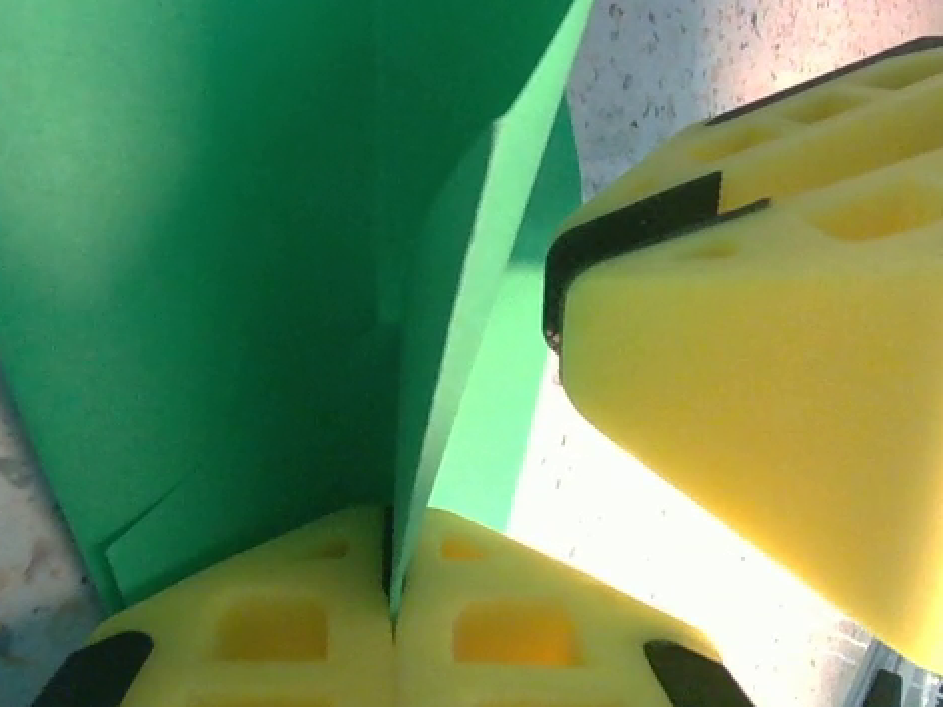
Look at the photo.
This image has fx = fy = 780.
How far must the arm move sideways so the gripper is aligned with the green sheet at (x=219, y=49) (centimetres)? Leave out the unit. Use signs: + is left. -> 1.7
How far is the green sheet at (x=219, y=49) from me, looking through this camera (centimetres)? Leave out the unit. -> 7.4
From the gripper's perspective, how far above or below its aim is the green sheet at (x=219, y=49) (centimetres)? Leave out the unit. Positive means up. -> 5.7
